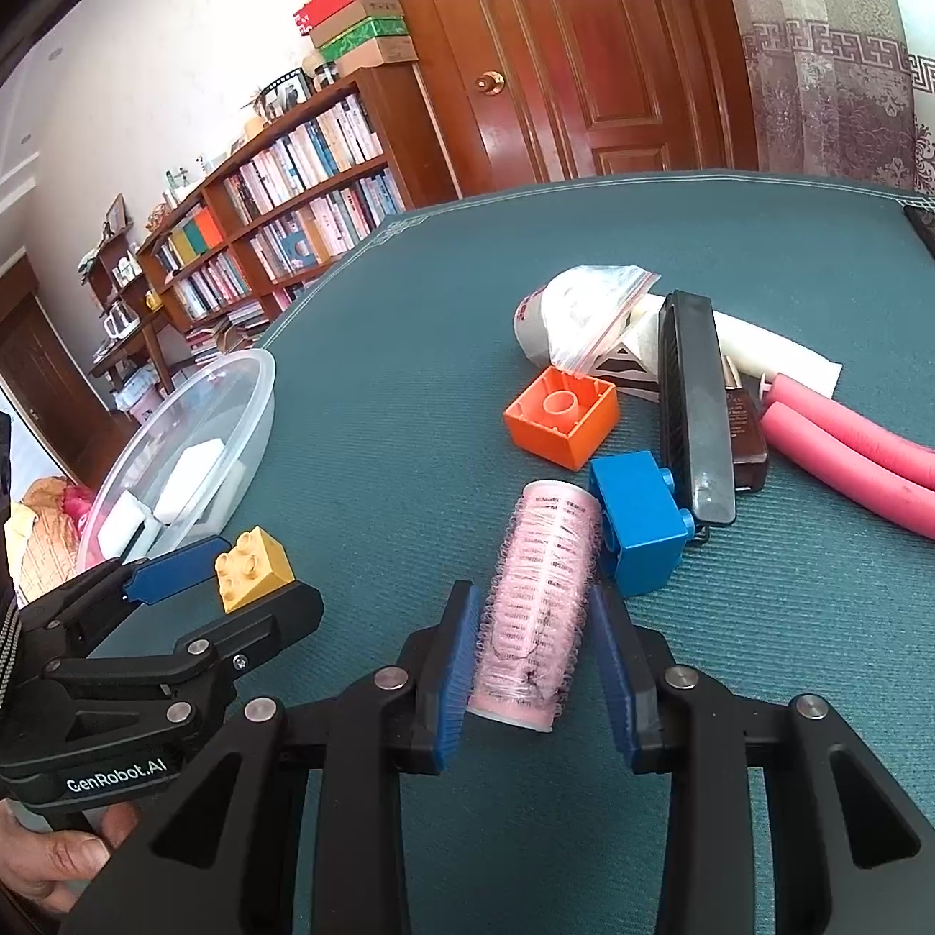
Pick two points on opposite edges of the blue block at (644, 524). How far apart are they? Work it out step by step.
Physical span ≈ 4.1 cm
Endpoints: (633, 452), (654, 589)
Apparent span = √((654 − 633)² + (589 − 452)²) = 139 px
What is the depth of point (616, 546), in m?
0.115
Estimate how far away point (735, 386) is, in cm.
15.4
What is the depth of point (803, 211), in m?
0.276
